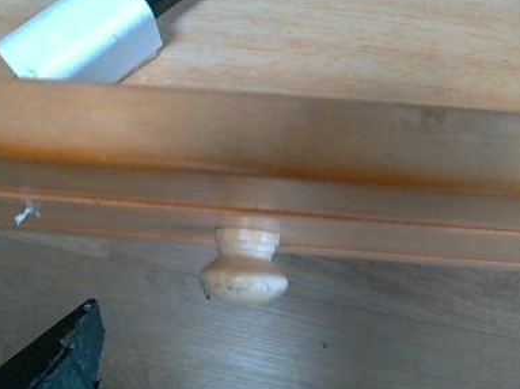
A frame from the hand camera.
1. Is the white block at pixel (87,31) left or right of the gripper, and by how much? A rough figure will do.
Left: 64mm.
2. Can you tell me the distance from the gripper's fingers to the round knob at pixel (245,267)? A rough figure will do.
46mm.
3. To have my jaws aim straight at the white block at pixel (87,31), which way in my camera view: up or down?
Up.
